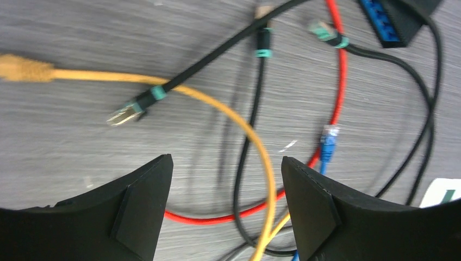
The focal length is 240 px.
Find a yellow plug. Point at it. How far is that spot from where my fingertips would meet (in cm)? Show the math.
Where the fingertips would meet: at (225, 160), depth ≈ 14.9 cm
Yellow plug: at (21, 69), depth ≈ 13.7 cm
Ahead = object depth - fingertip depth = 13.7 - 14.9 = -1.2 cm
Right of the fingertips ≈ -12.0 cm
Down from the fingertips ≈ -5.5 cm
Total distance = √(ahead² + right² + down²) = √((-1.2)² + (-12.0)² + (-5.5)²) = 13.3 cm
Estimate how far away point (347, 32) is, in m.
0.234
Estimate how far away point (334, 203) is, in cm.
7.6
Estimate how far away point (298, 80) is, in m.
0.229
